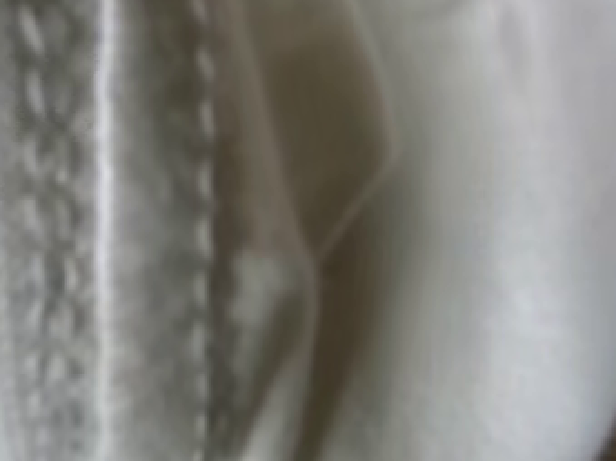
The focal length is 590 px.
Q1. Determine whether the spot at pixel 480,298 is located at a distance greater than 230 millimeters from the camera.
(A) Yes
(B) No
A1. (B)

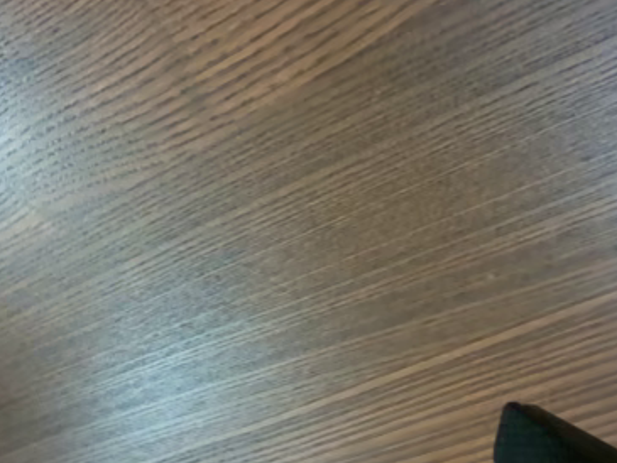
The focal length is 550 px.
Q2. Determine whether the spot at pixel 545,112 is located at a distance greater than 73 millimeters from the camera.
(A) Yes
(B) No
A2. (A)

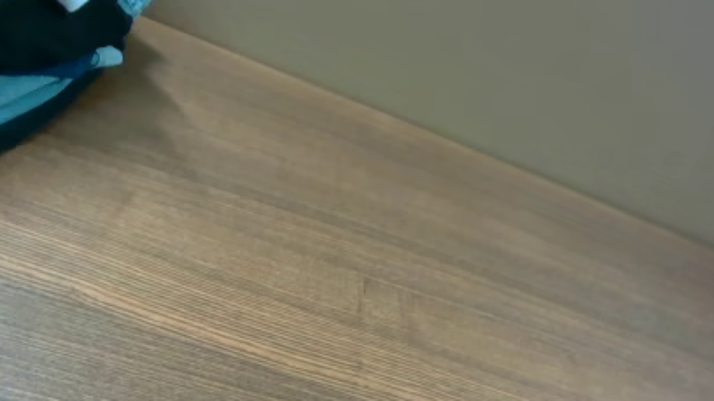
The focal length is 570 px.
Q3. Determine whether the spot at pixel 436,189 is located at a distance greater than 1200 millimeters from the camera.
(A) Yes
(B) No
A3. (B)

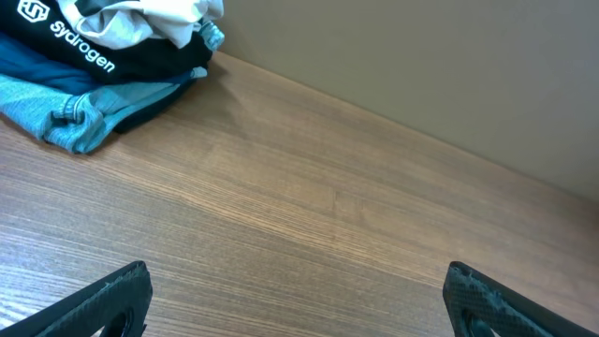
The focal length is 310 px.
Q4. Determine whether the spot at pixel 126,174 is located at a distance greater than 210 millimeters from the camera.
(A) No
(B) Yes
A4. (B)

